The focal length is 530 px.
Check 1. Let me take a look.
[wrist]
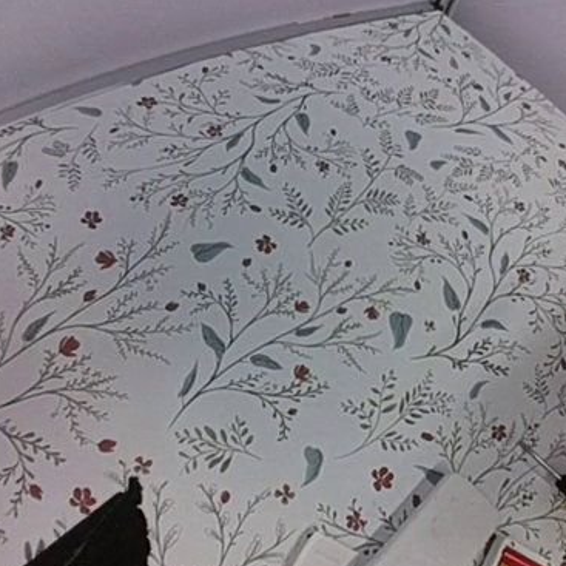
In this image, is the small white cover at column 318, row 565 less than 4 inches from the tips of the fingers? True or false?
false
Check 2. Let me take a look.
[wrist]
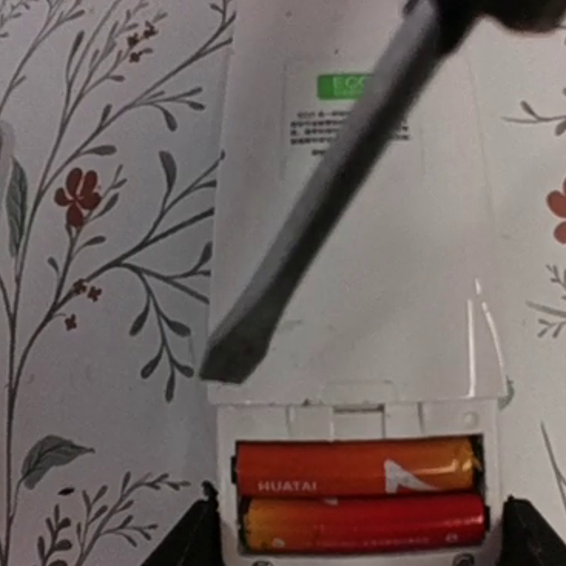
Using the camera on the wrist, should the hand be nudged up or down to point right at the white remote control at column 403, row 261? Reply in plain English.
It has to go up to point at the white remote control at column 403, row 261.
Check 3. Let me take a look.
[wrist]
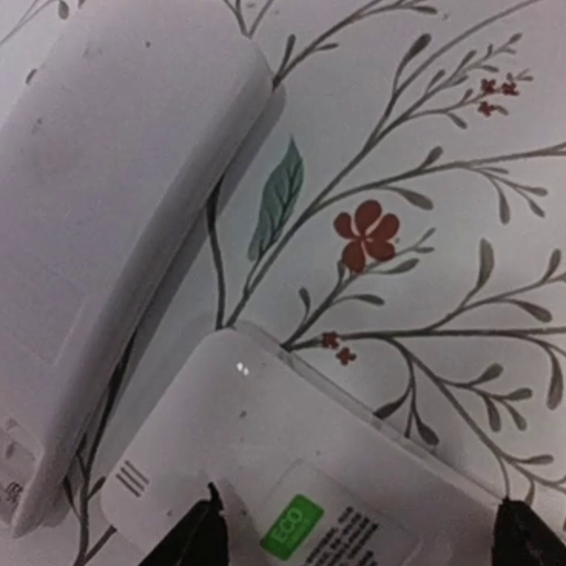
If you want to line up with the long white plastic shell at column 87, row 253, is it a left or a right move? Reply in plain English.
It's left for the long white plastic shell at column 87, row 253.
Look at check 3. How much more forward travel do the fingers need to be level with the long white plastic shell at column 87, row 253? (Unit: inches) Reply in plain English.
About 1.1 inches along the axis.
